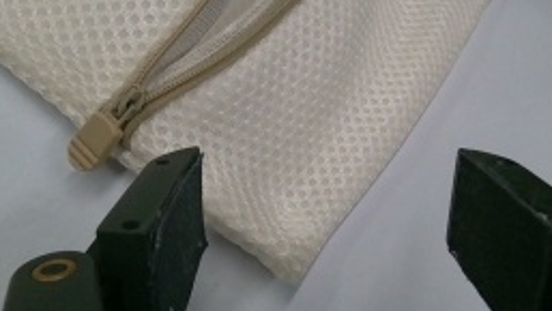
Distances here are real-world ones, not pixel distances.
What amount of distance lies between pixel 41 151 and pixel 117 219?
7.2 cm

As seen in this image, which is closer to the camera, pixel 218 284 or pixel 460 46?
pixel 218 284

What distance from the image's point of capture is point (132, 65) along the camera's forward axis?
134 millimetres

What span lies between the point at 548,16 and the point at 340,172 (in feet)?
0.515

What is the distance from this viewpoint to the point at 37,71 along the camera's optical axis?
0.135m

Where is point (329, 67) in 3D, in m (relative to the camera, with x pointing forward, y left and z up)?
(0.160, -0.018, 0.030)

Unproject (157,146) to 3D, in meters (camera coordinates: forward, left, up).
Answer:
(0.130, 0.033, 0.002)

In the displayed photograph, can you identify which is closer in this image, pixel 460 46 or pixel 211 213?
pixel 211 213

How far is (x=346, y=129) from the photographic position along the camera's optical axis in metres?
0.160

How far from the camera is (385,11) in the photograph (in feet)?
0.610

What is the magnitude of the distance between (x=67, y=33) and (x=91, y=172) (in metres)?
0.042

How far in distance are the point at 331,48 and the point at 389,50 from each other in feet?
0.104

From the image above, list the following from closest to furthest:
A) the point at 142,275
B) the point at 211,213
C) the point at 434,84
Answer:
the point at 142,275 → the point at 211,213 → the point at 434,84

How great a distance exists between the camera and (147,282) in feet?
0.235

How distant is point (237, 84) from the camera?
0.142 meters

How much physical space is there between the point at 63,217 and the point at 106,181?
0.050 ft

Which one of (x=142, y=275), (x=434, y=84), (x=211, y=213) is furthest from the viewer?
(x=434, y=84)

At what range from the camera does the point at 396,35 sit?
18.5 cm

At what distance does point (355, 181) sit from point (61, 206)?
0.297ft

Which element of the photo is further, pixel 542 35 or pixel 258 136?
pixel 542 35

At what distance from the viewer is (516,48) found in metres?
0.214

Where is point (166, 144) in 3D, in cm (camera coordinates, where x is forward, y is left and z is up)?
(13.0, 3.1, 0.3)

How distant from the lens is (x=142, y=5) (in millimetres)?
140
